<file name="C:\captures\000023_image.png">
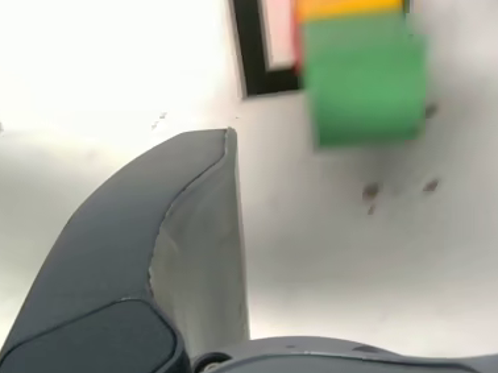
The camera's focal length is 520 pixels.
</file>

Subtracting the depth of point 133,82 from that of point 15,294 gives 10 centimetres.
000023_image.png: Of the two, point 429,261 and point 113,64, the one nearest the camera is point 113,64.
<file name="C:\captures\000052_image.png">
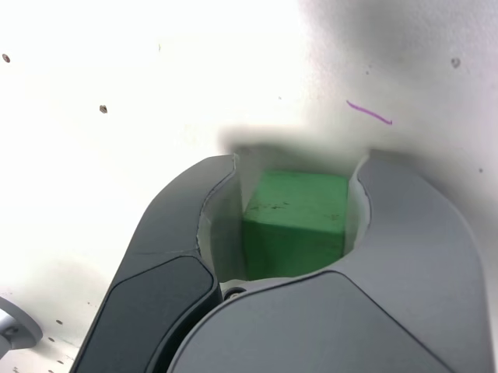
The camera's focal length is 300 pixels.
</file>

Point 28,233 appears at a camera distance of 26 centimetres.
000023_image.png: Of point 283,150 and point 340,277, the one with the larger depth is point 340,277.
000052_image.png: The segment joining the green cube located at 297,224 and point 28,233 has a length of 25 centimetres.
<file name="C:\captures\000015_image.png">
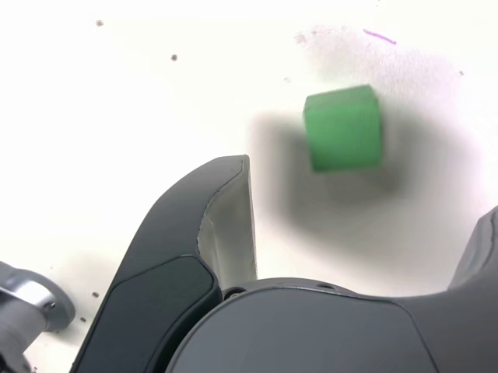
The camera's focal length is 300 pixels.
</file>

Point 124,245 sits 32 centimetres from the camera.
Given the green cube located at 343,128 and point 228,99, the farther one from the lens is point 228,99.
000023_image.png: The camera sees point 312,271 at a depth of 39 centimetres.
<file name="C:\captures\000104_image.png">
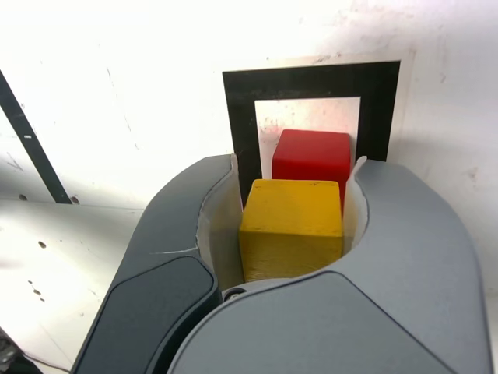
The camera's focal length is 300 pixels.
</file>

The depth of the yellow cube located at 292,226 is 12 centimetres.
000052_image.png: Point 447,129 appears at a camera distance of 12 centimetres.
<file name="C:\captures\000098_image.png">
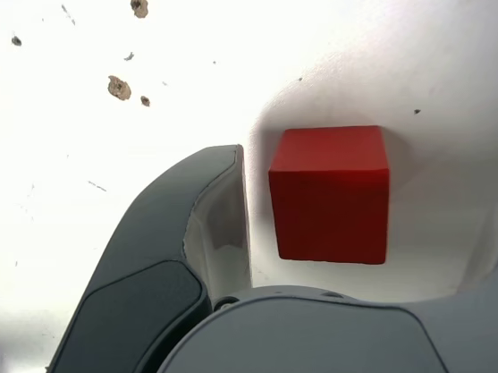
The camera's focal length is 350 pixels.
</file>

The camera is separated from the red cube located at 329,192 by 12 centimetres.
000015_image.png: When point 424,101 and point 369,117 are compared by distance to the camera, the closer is point 369,117.
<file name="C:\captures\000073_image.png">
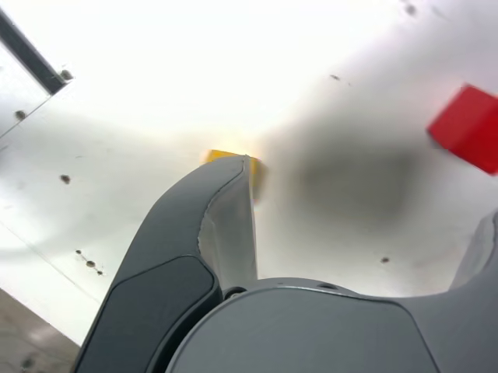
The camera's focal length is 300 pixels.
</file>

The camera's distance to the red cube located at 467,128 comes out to 20 centimetres.
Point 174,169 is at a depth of 28 centimetres.
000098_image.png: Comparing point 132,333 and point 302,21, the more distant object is point 302,21.
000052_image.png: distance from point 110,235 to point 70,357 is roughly 30 centimetres
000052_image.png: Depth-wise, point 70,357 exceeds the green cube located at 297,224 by 29 centimetres.
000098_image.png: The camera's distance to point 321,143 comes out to 14 centimetres.
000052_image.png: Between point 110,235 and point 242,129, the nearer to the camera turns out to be point 242,129.
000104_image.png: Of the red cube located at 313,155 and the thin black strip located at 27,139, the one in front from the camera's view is the red cube.
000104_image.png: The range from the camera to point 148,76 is 19 centimetres.
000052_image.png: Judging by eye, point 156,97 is 15 centimetres from the camera.
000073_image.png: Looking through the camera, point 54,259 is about 36 centimetres away.
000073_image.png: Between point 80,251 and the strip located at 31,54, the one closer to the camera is the strip located at 31,54.
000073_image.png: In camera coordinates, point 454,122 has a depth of 21 centimetres.
